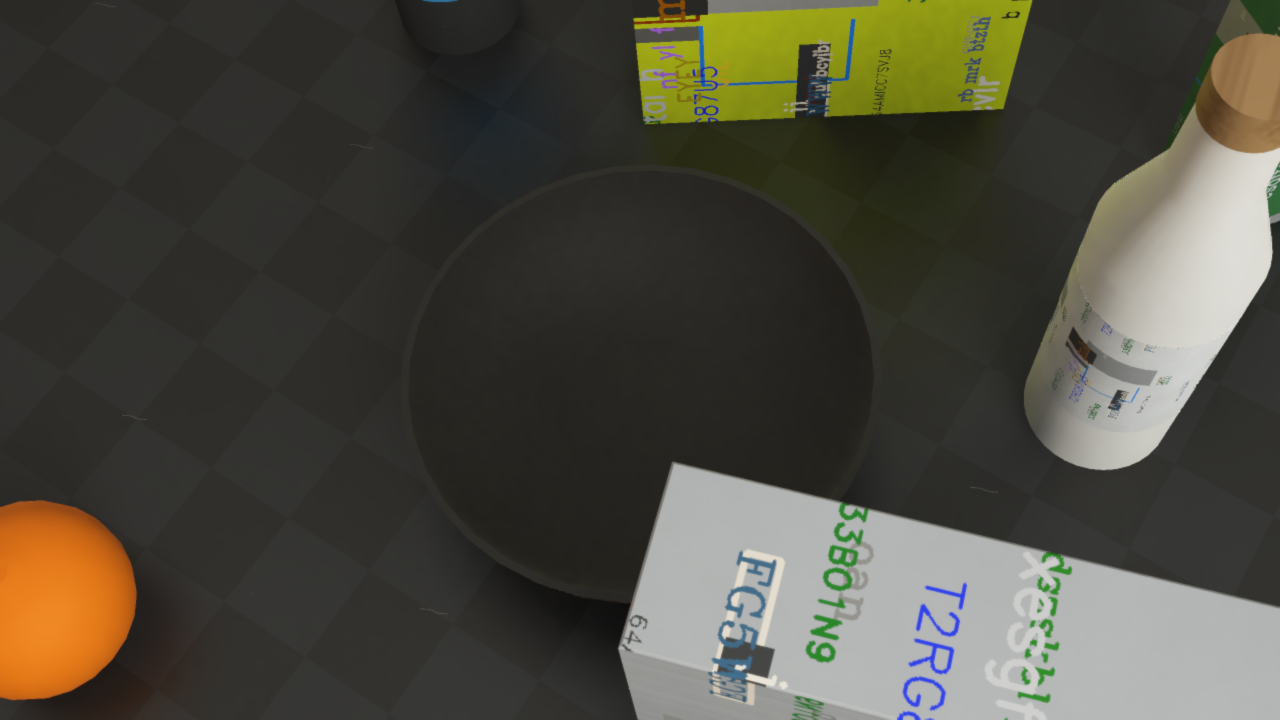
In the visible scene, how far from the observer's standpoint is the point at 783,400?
645 mm

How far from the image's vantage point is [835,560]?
410mm

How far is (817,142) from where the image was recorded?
27.96 inches

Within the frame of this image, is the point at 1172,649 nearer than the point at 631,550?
Yes

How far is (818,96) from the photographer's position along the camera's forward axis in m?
0.701

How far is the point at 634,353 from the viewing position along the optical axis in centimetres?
66.5

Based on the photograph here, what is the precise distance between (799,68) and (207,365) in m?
0.293

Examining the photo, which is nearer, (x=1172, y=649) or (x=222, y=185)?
(x=1172, y=649)

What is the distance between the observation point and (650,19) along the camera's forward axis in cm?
64.9

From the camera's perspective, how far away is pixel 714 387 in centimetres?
65.6

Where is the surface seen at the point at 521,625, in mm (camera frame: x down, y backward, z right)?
(107, -620, -48)

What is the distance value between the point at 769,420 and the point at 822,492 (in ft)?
0.179

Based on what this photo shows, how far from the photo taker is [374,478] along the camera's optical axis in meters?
0.651

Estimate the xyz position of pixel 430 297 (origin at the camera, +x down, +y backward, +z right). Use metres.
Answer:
(-0.025, -0.625, -0.085)

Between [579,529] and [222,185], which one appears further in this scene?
[222,185]

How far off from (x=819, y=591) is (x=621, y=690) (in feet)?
0.715

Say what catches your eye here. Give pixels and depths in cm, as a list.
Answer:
- bottle (1163, 272): 50.0 cm

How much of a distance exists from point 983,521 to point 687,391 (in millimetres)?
134
